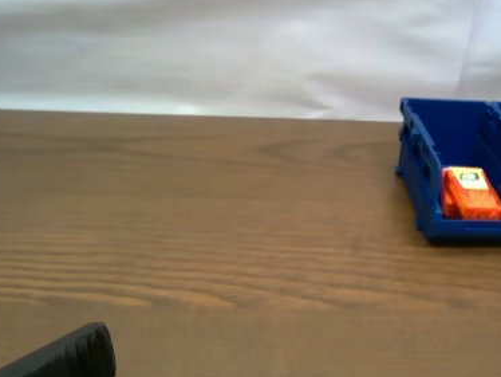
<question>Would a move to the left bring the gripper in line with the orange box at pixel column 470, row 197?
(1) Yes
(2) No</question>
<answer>2</answer>
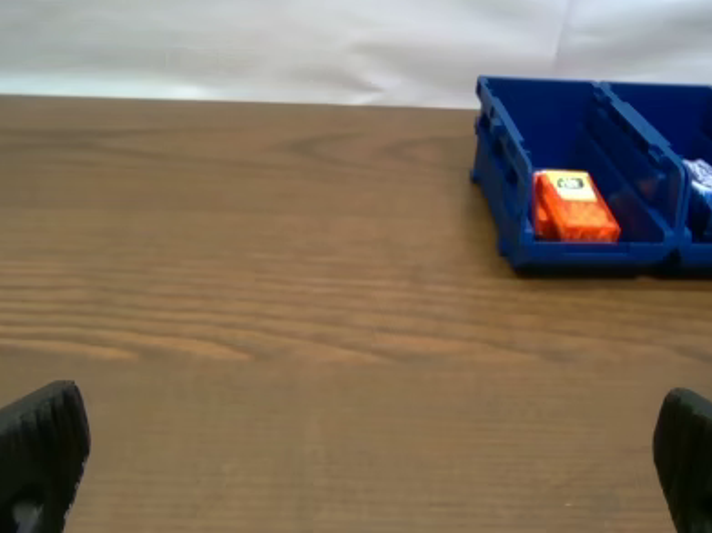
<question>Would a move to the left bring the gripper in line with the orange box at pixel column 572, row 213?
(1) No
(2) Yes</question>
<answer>1</answer>
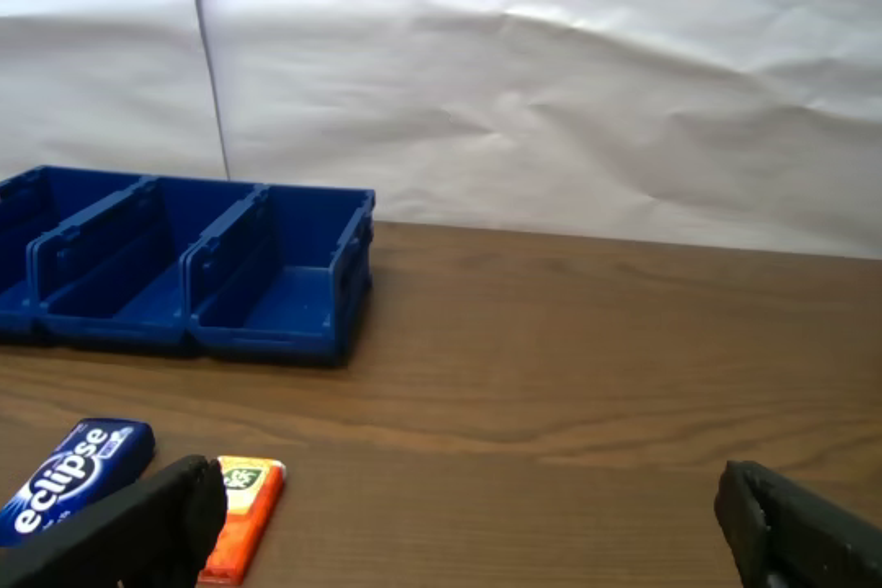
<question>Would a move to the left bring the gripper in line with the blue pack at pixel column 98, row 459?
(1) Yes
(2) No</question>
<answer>1</answer>
